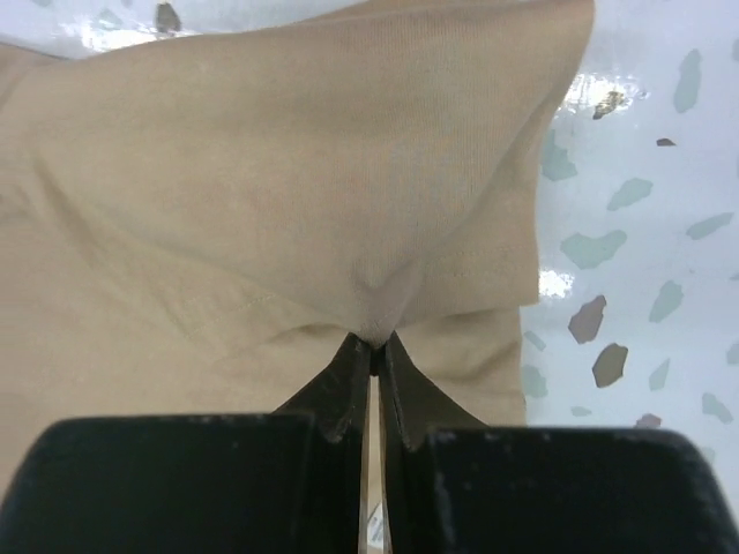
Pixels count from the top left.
pixel (445,202) vs pixel (343,407), which is further away
Answer in a sentence.
Pixel (445,202) is farther.

Distance of pixel (336,360) relative to pixel (74,51)? Tell me briefly.
Estimated: 5.6 inches.

Order pixel (150,353) and pixel (382,185) by distance to the camera: which is closest? Answer in a sentence.
The nearer one is pixel (382,185).

Determine the distance from pixel (150,353) to pixel (343,407). Answer in a sentence.
I get 5.8 inches.

